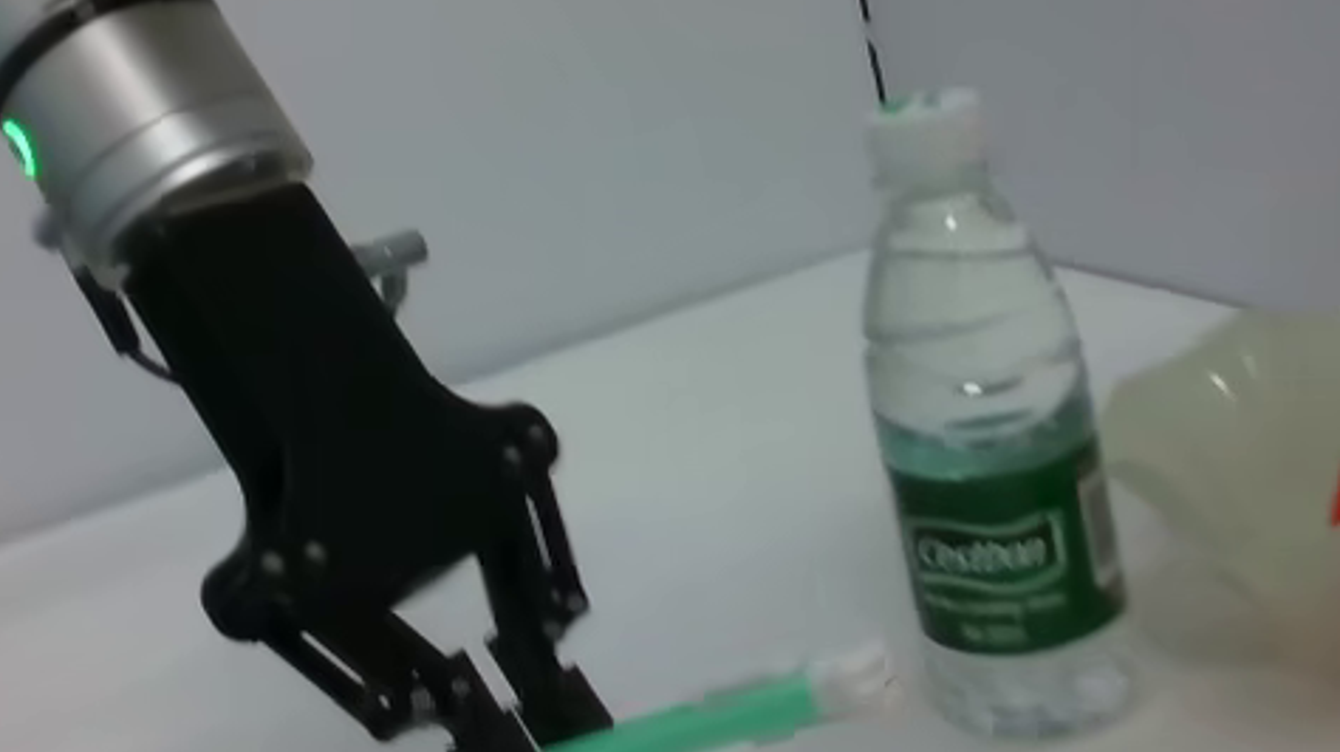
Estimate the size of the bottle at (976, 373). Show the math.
Real size ≈ 18.0 cm
Edge pixels: (924, 94), (1045, 736)
Apparent size = √((1045 - 924)² + (736 - 94)²) = 653 px
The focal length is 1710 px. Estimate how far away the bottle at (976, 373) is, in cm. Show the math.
Depth = focal length · real size / apparent size = 1710 · 18.0 / 653 = 47.1 cm
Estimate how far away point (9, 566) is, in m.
0.827
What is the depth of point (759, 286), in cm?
99.6
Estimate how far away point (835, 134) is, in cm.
100.7
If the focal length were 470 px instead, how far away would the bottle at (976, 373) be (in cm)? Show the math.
Depth = focal length · real size / apparent size = 470 · 18.0 / 653 = 13.0 cm
